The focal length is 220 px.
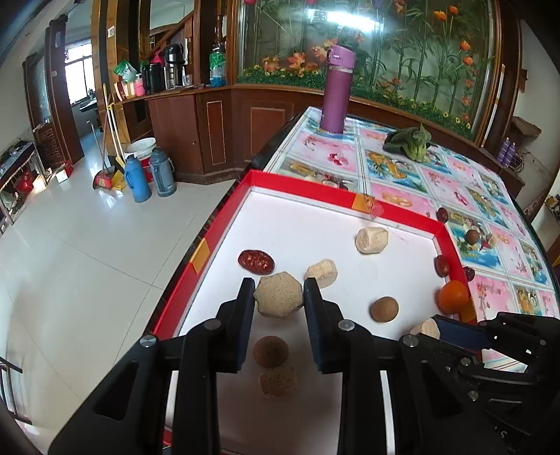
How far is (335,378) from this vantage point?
0.12 m

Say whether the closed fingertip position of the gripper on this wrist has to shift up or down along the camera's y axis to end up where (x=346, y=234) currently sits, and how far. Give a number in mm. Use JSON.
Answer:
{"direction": "up", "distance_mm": 31}

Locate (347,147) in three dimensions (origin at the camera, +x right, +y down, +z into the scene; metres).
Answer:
(0.149, -0.178, 0.417)

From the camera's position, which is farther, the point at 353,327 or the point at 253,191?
the point at 253,191

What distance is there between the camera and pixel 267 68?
106.7cm

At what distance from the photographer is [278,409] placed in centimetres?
10.3

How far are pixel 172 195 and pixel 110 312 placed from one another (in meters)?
0.94

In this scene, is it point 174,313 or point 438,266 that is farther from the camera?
point 438,266

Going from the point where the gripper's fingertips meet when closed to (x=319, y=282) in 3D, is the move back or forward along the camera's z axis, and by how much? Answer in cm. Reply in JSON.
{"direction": "forward", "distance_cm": 3.1}

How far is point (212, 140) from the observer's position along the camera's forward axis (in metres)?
1.34

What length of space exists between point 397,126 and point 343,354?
1410mm

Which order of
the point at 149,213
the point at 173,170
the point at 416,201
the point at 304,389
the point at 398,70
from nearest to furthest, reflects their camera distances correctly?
the point at 304,389 → the point at 416,201 → the point at 398,70 → the point at 149,213 → the point at 173,170

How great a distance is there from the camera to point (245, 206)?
234mm

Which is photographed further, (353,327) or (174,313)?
(174,313)

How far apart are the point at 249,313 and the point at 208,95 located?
140.2 cm

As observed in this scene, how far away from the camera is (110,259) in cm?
101.3

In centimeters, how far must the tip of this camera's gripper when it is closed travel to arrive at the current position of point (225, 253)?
7.5

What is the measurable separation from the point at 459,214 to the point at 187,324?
0.43 metres

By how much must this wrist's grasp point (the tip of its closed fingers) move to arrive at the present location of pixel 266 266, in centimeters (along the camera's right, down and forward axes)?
(-0.8, -0.6, 4.0)

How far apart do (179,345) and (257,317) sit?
0.282ft

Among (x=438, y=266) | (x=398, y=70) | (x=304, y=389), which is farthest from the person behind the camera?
(x=398, y=70)

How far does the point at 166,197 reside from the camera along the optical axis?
1420mm

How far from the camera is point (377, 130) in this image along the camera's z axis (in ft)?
1.74

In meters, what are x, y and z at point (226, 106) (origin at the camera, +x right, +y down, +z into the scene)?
(-0.334, -0.810, 1.214)

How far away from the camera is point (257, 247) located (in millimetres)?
196

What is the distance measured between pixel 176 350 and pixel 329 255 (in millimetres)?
160

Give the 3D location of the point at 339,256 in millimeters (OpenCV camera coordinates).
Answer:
(59, 24, 199)
